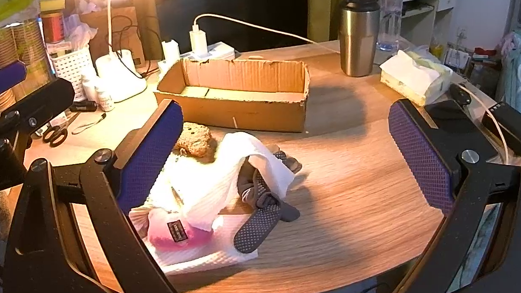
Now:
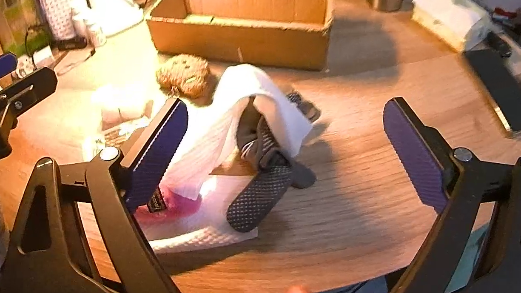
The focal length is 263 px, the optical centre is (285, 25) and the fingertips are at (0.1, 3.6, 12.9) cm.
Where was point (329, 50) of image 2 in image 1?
[307, 117]
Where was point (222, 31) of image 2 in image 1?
[220, 104]
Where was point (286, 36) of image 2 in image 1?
[271, 108]
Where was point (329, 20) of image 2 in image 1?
[306, 92]
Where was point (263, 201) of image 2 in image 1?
[260, 230]
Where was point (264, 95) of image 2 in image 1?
[257, 154]
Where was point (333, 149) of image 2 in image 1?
[312, 192]
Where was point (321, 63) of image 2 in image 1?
[301, 127]
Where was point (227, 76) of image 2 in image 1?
[226, 140]
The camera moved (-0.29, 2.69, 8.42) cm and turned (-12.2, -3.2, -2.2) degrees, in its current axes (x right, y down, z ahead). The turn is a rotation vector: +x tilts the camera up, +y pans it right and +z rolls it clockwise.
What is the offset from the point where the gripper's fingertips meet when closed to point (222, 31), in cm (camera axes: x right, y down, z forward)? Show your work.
In image 1: (220, 104)
Lens distortion: too large to triangulate
Depth ~ 32.1 cm
Right of the camera = (x - centre x) * depth / focal length = (222 - 285) * 32.1 / 263 = -7.7 cm
Down from the camera = (y - centre y) * depth / focal length = (31 - 25) * 32.1 / 263 = 0.7 cm
Offset = (right, down, depth) - fingertips = (-7.7, 0.7, 32.1) - (0.1, 3.6, 12.9) = (-7.8, -2.9, 19.2) cm
Is that point where the fingertips would close? no
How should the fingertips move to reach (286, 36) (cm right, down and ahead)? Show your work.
In image 1: (271, 108)
Lens distortion: too large to triangulate
Depth ~ 31.2 cm
Right of the camera = (x - centre x) * depth / focal length = (286 - 285) * 31.2 / 263 = 0.1 cm
Down from the camera = (y - centre y) * depth / focal length = (36 - 25) * 31.2 / 263 = 1.3 cm
Offset = (right, down, depth) - fingertips = (0.1, 1.3, 31.2) - (0.1, 3.6, 12.9) = (0.0, -2.3, 18.3) cm
Is that point where the fingertips would close? no
